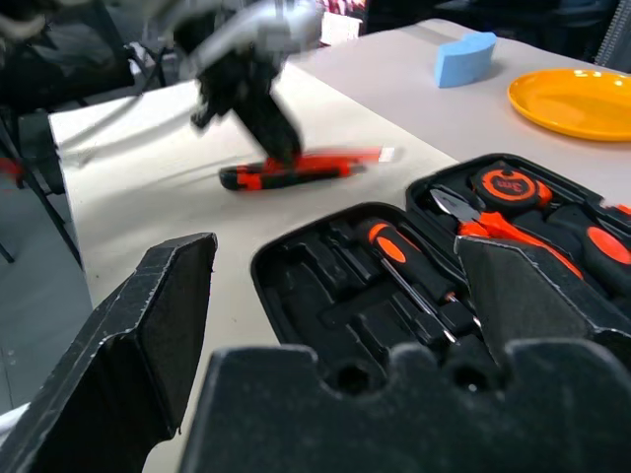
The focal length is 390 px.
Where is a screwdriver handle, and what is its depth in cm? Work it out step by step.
Location: (378, 234)
Opposite edges: (397, 269), (416, 247)
Size in pixels = √((416 - 397)² + (269 - 247)²) = 29 px
Physical size ≈ 2.3 cm
Distance from the camera = focal length · physical size / size in pixels = 390 · 2.3 / 29 = 30.9 cm
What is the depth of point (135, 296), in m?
0.064
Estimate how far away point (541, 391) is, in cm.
4.5
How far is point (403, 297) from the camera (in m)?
0.272
